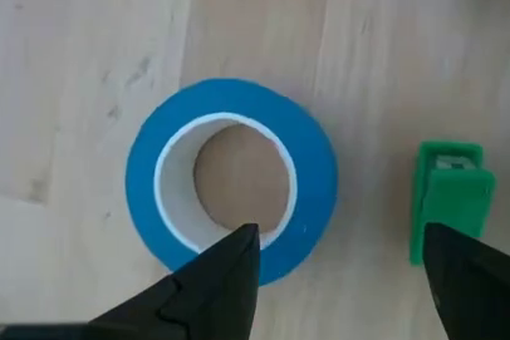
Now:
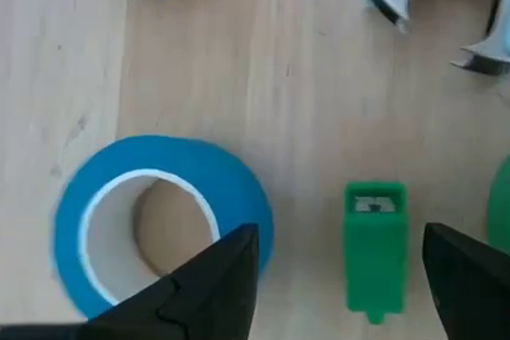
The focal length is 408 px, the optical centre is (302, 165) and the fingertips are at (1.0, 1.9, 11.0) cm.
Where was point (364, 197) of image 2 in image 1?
[444, 156]
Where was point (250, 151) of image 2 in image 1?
[320, 103]
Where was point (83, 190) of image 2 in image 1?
[157, 133]
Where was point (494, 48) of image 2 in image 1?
out of view
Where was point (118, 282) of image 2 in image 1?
[188, 225]
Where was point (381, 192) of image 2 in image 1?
[457, 152]
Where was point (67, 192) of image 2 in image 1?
[140, 135]
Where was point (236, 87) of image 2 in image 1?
[309, 38]
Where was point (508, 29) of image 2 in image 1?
out of view
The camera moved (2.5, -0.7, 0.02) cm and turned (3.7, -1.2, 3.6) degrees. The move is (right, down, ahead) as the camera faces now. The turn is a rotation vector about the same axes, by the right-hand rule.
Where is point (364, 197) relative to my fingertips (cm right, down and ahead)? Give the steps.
Same point in image 1: (444, 156)
Lens distortion: small
Without the rotation = (444, 156) rotated by (-3.7, 1.2, -3.6) degrees = (454, 173)
Disparity in x = 454 − 364 = 90 px
Pixels from centre = 454 − 302 = 152 px
Depth = (focal length × move right − pixels from centre × move ahead) ÷ disparity = (408 × 2.5 − 152 × 0.02) ÷ 90 = (1020 − 3.04) ÷ 90 = 1016.96 ÷ 90 = 11.3 cm
Right of the camera = (x − centre x) × depth ÷ focal length = (364 − 302) × 11.3 ÷ 408 = 1.7 cm
Down from the camera = (y − centre y) × depth ÷ focal length = (197 − 165) × 11.3 ÷ 408 = 0.9 cm
Offset = (right, down, depth) − fingertips = (1.7, 0.9, 11.3) − (1.0, 1.9, 11.0) = (0.7, -1.0, 0.3) cm
Would the fingertips close on that exact spot? maybe
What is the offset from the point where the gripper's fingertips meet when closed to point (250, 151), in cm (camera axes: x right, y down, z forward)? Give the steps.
Same point in image 1: (320, 103)
Lens distortion: small
Without the rotation = (320, 103) rotated by (-3.7, 1.2, -3.6) degrees = (325, 128)
Disparity in x = 325 − 250 = 75 px
Pixels from centre = 325 − 302 = 23 px
Depth = (focal length × move right − pixels from centre × move ahead) ÷ disparity = (408 × 2.5 − 23 × 0.02) ÷ 75 = (1020 − 0.46) ÷ 75 = 1019.54 ÷ 75 = 13.6 cm
Right of the camera = (x − centre x) × depth ÷ focal length = (250 − 302) × 13.6 ÷ 408 = -1.7 cm
Down from the camera = (y − centre y) × depth ÷ focal length = (151 − 165) × 13.6 ÷ 408 = -0.5 cm
Offset = (right, down, depth) − fingertips = (-1.7, -0.5, 13.6) − (1.0, 1.9, 11.0) = (-2.7, -2.4, 2.6) cm
Would the fingertips close on that exact spot? no
